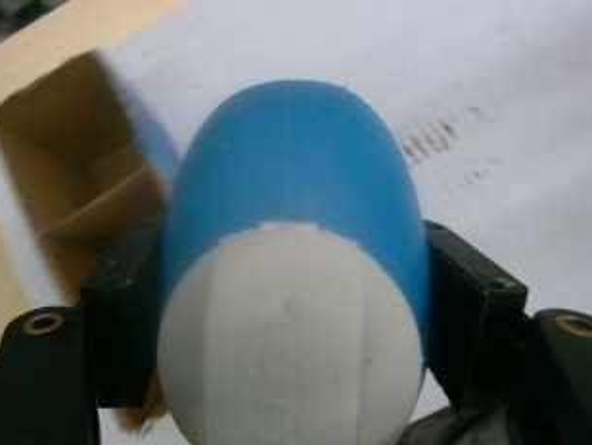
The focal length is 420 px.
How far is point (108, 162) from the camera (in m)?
0.454
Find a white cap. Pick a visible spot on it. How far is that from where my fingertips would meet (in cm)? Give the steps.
Where the fingertips would meet: at (277, 258), depth ≈ 11.4 cm
White cap: at (290, 350), depth ≈ 5.6 cm
Ahead = object depth - fingertip depth = 5.6 - 11.4 = -5.8 cm
Right of the fingertips ≈ -0.3 cm
Down from the fingertips ≈ 0.9 cm
Distance = sqrt(ahead^2 + right^2 + down^2) = sqrt((-5.8)^2 + (-0.3)^2 + 0.9^2) = 5.9 cm
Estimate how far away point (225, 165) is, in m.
0.077
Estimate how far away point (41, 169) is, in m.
0.352
